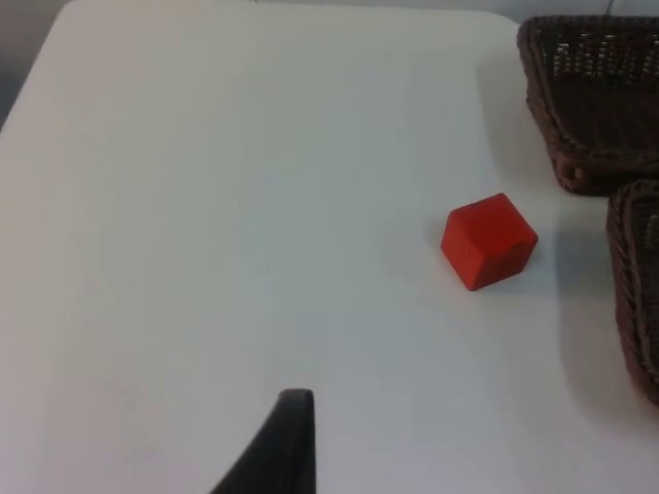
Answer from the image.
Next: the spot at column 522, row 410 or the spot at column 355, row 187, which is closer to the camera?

the spot at column 522, row 410

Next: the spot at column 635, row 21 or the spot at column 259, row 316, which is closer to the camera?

the spot at column 259, row 316

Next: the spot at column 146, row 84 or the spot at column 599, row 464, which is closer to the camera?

the spot at column 599, row 464

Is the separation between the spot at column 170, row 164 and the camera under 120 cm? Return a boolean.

true

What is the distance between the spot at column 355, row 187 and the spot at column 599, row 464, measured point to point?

about 28.9 cm

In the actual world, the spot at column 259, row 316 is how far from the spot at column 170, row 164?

about 18.1 cm

